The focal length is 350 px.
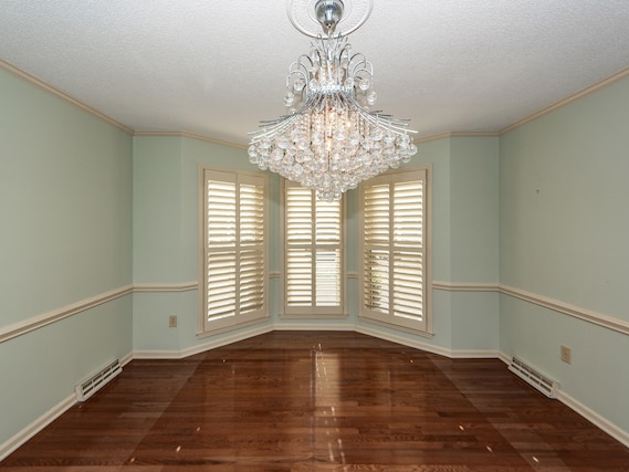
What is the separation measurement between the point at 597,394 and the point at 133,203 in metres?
4.29

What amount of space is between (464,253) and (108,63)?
3.50m

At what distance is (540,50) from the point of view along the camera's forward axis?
2.06 metres

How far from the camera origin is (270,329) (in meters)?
4.51

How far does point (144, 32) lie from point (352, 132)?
1.25 meters

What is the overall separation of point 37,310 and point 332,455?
2192 millimetres

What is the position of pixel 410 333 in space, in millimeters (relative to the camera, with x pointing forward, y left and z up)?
(4032, -1098, -1113)

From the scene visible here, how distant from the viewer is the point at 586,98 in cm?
261

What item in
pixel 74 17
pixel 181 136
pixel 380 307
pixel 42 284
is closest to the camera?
pixel 74 17

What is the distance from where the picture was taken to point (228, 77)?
93.9 inches

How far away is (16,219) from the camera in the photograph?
220 cm

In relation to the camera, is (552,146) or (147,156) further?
(147,156)

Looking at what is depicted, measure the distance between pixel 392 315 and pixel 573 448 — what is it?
6.86ft

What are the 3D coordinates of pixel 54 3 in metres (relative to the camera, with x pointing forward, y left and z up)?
(1.62, 1.21, 1.08)

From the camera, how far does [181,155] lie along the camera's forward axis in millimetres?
3631

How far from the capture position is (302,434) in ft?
7.70

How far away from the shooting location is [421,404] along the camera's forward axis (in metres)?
2.75

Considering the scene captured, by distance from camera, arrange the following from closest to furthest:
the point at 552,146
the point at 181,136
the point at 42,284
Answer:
the point at 42,284 → the point at 552,146 → the point at 181,136

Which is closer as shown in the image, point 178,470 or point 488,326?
point 178,470

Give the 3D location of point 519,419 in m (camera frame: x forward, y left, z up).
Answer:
(2.54, -1.47, -1.32)

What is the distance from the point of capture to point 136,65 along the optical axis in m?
2.21

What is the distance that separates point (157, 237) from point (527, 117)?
3.75m

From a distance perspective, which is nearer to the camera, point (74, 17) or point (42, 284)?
point (74, 17)
